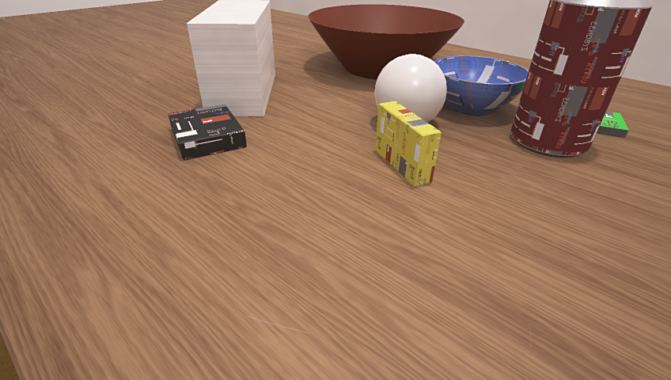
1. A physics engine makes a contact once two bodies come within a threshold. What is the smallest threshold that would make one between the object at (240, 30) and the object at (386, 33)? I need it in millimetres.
47
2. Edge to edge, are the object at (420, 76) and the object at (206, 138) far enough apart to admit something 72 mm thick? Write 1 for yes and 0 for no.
1
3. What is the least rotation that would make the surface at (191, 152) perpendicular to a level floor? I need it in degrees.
0
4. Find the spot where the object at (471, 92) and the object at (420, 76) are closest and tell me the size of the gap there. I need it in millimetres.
9
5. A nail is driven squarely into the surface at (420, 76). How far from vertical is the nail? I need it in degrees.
48
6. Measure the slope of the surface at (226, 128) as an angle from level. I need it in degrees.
0
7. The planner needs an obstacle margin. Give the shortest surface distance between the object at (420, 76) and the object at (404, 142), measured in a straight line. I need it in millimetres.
20
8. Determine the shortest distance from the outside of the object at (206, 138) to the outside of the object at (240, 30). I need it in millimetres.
5
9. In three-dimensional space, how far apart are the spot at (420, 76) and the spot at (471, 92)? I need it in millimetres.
67
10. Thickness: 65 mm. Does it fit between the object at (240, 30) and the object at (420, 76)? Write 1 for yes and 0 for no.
1
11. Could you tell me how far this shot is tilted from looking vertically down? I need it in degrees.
56
